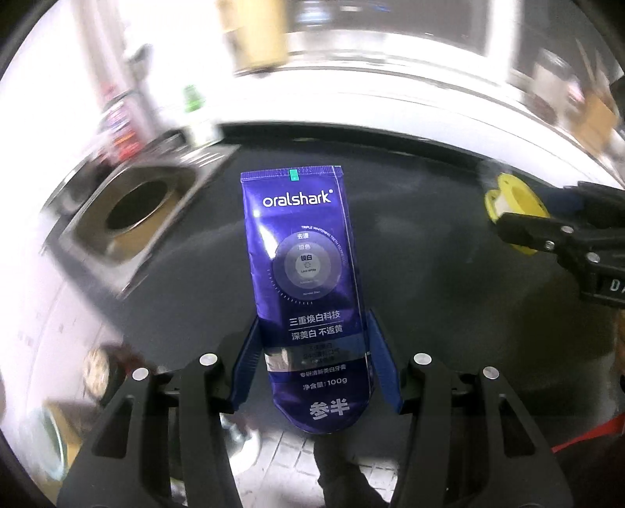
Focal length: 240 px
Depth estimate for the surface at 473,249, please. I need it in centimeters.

29.7 cm.

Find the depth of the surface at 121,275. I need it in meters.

0.300 m.

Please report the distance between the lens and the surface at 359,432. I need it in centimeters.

18.6 cm.

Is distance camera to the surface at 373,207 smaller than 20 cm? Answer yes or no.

No.

